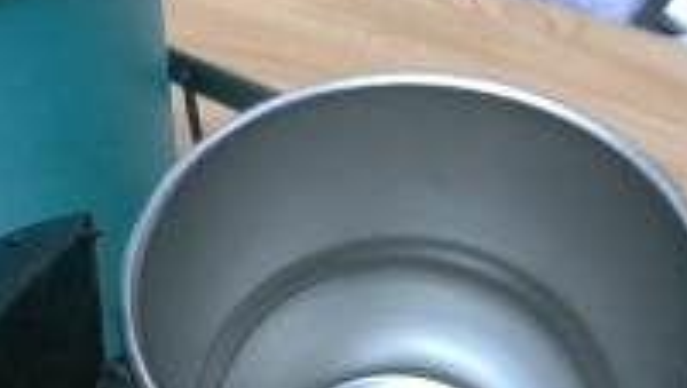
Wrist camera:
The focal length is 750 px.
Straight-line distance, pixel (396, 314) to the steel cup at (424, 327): 0.6 centimetres.
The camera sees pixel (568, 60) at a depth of 35.0 centimetres.
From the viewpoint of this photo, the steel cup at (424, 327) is 14.5 centimetres away.
